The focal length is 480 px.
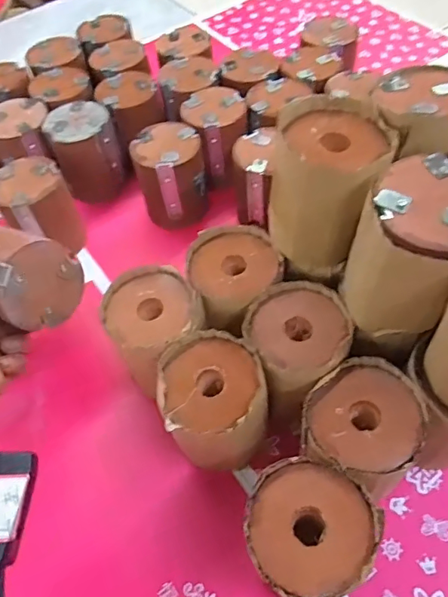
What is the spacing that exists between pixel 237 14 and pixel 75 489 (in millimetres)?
823

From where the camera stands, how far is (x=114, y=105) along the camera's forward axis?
57.9 cm

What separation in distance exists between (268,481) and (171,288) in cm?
18.2

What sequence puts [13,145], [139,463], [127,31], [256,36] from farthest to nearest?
[256,36] → [127,31] → [13,145] → [139,463]

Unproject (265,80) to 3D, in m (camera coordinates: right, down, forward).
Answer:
(0.052, -0.270, 0.589)

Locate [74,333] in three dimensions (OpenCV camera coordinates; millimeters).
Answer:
(-165, 39, 526)

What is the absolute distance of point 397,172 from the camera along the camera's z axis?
12.17 inches

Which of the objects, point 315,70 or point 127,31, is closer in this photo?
point 315,70

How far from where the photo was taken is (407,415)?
34.1 cm

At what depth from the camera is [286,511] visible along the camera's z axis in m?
0.32

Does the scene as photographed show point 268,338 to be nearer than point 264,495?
No

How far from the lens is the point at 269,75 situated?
595mm

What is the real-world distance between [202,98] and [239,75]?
7.0 cm

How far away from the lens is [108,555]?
15.64 inches

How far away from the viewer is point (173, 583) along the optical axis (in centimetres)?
38.4

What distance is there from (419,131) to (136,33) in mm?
603

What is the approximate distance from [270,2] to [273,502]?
0.88 meters

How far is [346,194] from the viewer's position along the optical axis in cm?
34.3

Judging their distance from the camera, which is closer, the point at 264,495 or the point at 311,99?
the point at 264,495

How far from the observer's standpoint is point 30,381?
1.593 feet

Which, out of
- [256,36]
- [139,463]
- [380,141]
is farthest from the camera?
[256,36]

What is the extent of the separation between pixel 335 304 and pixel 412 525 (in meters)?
0.19

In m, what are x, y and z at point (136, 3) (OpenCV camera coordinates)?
(-0.161, -0.544, 0.879)
